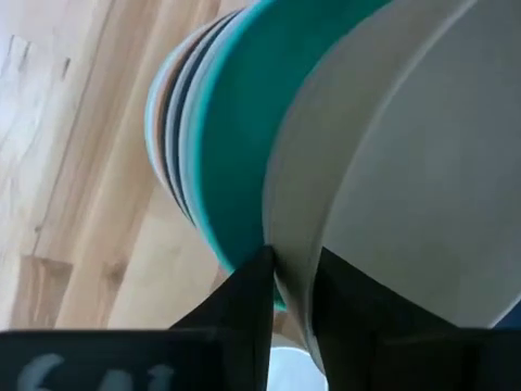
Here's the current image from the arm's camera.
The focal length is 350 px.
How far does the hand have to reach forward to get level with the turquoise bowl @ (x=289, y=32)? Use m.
0.048 m
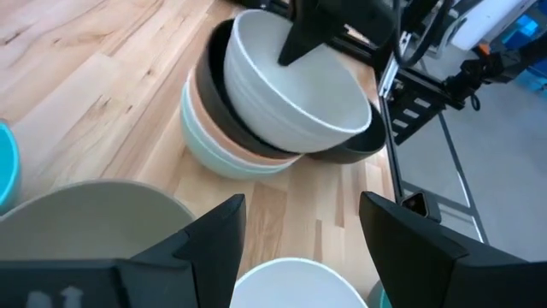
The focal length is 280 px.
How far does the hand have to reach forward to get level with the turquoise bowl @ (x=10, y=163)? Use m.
0.093 m
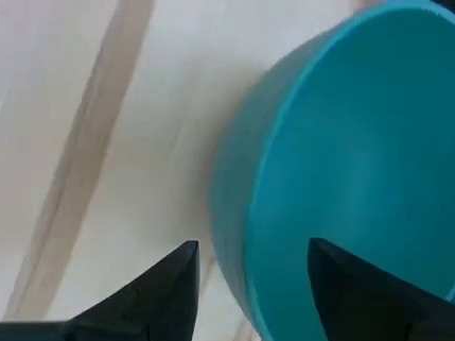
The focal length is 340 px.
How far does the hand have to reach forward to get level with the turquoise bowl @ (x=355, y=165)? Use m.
0.092 m
